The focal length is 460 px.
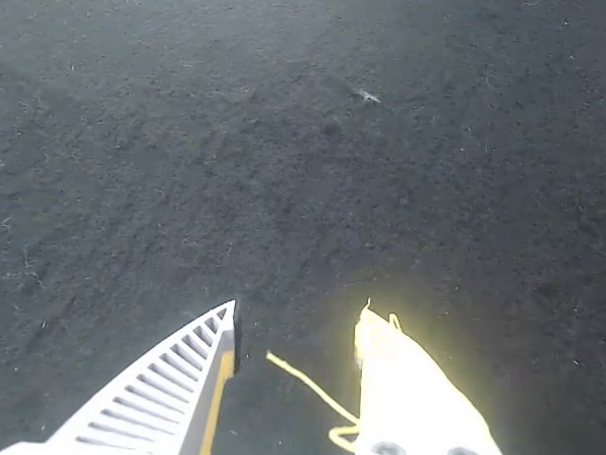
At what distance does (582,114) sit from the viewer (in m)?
0.268

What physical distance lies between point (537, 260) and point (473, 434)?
0.511 feet

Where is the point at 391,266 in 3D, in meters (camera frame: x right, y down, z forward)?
(0.040, 0.018, 0.213)

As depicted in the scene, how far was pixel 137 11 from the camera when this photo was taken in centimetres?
31.6

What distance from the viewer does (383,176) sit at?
0.790 feet

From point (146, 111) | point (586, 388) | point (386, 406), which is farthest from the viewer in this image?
point (146, 111)

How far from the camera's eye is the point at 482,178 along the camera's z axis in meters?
0.241

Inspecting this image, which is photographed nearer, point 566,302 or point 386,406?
point 386,406

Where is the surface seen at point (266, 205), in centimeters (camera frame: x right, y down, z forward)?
(-1.8, -1.1, 23.0)

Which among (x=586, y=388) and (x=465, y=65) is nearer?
(x=586, y=388)

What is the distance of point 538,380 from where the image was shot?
18.7 cm

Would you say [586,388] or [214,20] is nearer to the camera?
[586,388]

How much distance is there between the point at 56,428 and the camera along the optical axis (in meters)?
0.173

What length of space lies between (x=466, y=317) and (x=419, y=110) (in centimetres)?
12.4

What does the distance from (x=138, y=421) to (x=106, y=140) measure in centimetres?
20.2

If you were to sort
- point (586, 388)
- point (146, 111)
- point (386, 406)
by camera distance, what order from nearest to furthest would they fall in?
point (386, 406), point (586, 388), point (146, 111)

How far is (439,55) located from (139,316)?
0.767ft

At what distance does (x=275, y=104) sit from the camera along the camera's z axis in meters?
0.268

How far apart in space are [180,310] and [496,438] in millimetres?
134

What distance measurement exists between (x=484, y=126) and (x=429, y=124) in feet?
0.098

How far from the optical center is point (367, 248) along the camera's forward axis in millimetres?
217

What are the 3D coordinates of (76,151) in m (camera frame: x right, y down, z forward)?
(-0.122, -0.041, 0.247)

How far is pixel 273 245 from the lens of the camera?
0.217 meters
